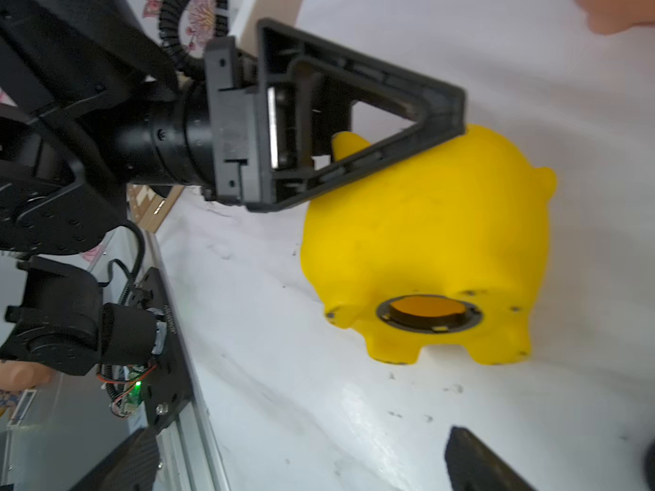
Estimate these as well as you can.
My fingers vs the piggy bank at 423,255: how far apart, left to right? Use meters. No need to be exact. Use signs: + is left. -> -0.05
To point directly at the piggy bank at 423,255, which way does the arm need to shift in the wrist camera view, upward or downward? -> up
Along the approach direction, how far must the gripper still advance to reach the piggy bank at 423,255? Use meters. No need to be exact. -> 0.05
